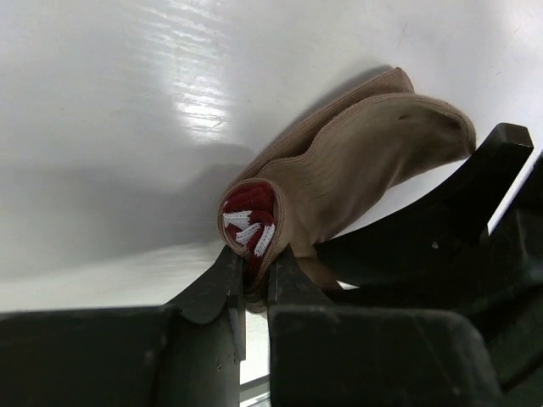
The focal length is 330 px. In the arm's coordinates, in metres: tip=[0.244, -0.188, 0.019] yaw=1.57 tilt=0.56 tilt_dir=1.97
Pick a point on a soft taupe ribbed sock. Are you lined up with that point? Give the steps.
Soft taupe ribbed sock: at (382, 135)
Going straight down, the gripper lands at: (247, 226)
Error right in the image ≈ 0.067 m
Error up in the image ≈ 0.035 m
Image right, in the arm's axes = (cos(yaw), sin(yaw)) = (cos(1.57), sin(1.57)) = (0.001, 1.000)
Image up, in the arm's axes = (-sin(yaw), cos(yaw)) = (-1.000, 0.001)
Move = error right · image right + error up · image up = 0.067 · (0.001, 1.000) + 0.035 · (-1.000, 0.001) = (-0.035, 0.067) m
Goal = tip + move = (0.244, -0.188) + (-0.035, 0.067) = (0.209, -0.121) m
Length of the move = √((-0.035)² + 0.067²) = 0.076 m
Lined up (within 0.02 m)? 0.076 ≥ 0.02, so no
